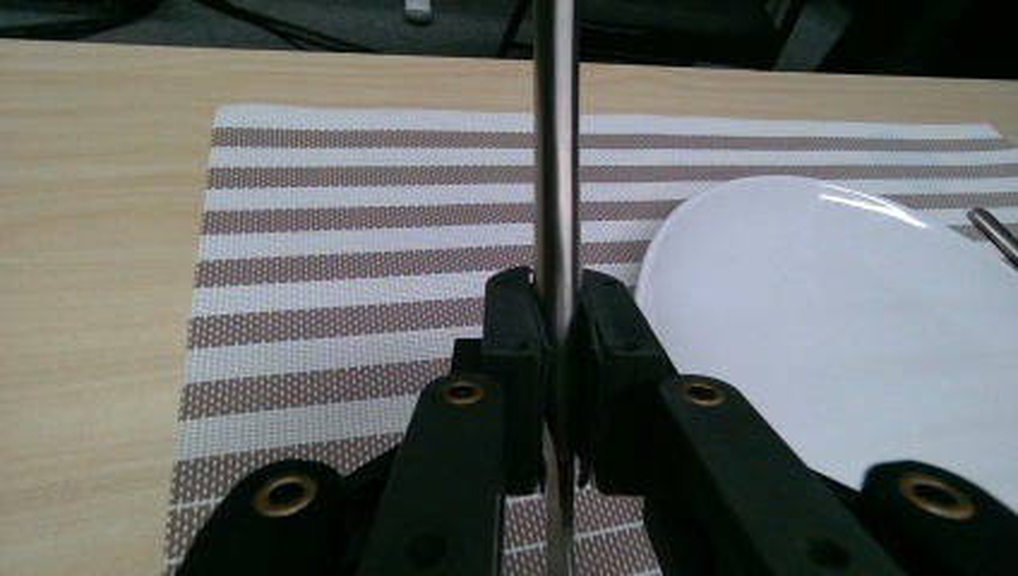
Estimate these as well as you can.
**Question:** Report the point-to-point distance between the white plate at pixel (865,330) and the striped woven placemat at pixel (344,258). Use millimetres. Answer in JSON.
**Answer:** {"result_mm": 203}

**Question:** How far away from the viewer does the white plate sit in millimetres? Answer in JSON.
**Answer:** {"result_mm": 205}

